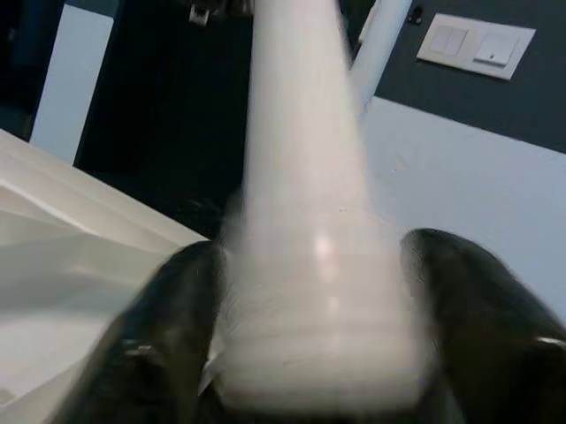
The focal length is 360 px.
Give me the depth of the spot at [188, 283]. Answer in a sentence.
As far as I can tell, the spot at [188, 283] is 8 centimetres from the camera.
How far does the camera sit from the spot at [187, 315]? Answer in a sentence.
From the viewpoint of this photo, the spot at [187, 315] is 7 centimetres away.
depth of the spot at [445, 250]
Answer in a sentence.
The spot at [445, 250] is at a depth of 8 centimetres.
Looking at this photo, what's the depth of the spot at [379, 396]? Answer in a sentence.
The distance from the camera to the spot at [379, 396] is 7 centimetres.
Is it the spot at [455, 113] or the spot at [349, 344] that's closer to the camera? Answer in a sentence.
Comparing the spot at [455, 113] with the spot at [349, 344], the nearer to the camera is the spot at [349, 344].
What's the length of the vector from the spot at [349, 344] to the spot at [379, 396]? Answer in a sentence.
The spot at [349, 344] and the spot at [379, 396] are 1 centimetre apart.
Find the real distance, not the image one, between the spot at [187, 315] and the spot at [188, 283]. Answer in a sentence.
Measured point to point, the spot at [187, 315] and the spot at [188, 283] are 1 centimetre apart.
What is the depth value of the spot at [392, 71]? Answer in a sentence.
The spot at [392, 71] appears at a camera distance of 62 centimetres.
